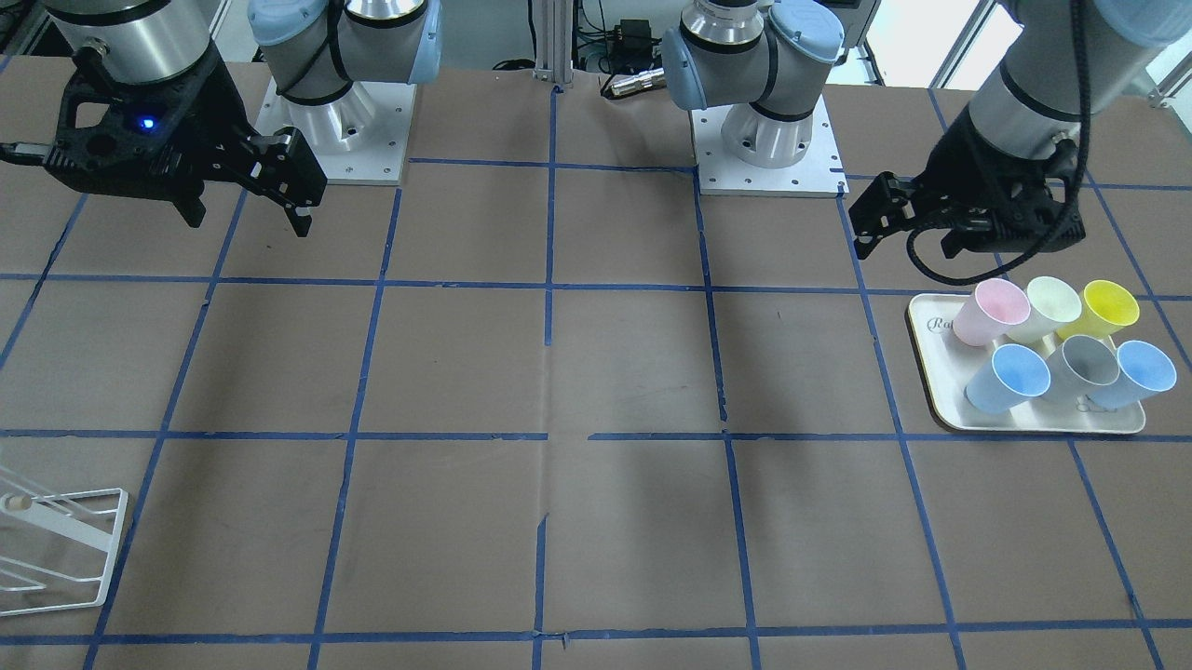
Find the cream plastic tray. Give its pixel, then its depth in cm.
(943, 364), 93.6 cm
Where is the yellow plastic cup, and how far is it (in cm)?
(1106, 307), 93.4 cm
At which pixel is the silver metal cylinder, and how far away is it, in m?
(647, 79), 1.175 m
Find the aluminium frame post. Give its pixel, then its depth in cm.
(552, 19), 108.9 cm
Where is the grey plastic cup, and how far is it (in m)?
(1079, 368), 0.884 m
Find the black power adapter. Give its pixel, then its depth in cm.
(631, 43), 222.4 cm
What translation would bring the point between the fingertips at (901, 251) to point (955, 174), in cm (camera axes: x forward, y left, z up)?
-13.5, 2.1, 4.2
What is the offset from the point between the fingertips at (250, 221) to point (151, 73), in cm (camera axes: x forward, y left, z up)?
-16.7, -3.0, 6.0
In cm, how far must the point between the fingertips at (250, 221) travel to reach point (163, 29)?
20.2
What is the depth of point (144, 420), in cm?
83.3
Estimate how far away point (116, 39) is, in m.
0.372
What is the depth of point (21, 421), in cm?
82.9
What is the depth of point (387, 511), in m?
0.797
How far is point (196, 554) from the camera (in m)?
0.761
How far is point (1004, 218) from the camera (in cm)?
46.5
